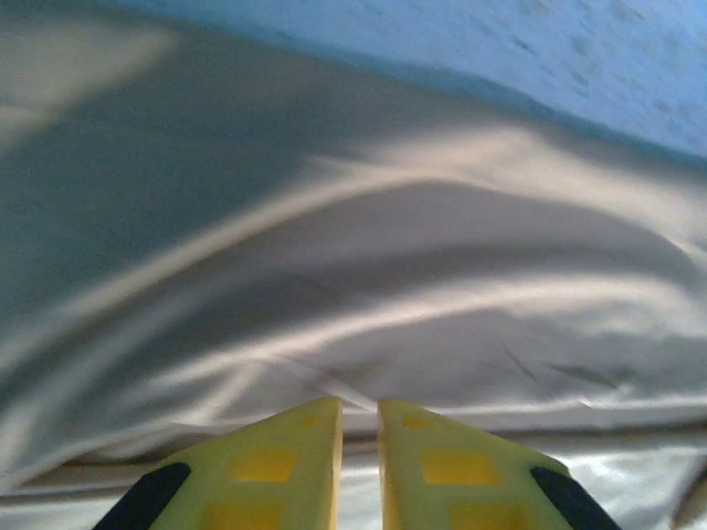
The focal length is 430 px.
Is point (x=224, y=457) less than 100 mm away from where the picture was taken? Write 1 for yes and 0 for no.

1

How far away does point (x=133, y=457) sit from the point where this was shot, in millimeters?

128 mm

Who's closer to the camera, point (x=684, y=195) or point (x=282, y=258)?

point (x=282, y=258)

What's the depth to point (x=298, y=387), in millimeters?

138 mm

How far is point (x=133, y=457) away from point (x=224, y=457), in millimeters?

81 mm

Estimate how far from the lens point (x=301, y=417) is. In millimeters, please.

82 mm

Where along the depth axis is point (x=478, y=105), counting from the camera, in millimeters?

122 mm

